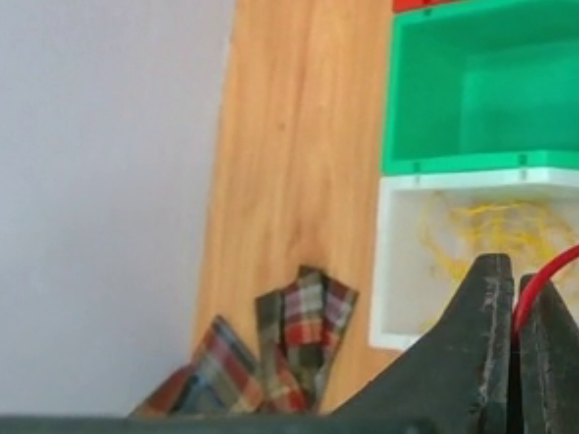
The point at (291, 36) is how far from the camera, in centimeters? 83.2 centimeters
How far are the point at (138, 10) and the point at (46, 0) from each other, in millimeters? 85 millimeters
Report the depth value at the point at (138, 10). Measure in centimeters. 84.0 centimeters
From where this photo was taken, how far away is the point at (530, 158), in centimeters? 51.5 centimeters
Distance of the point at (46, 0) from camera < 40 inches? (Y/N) Y
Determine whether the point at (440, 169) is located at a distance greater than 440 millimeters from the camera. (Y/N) Y
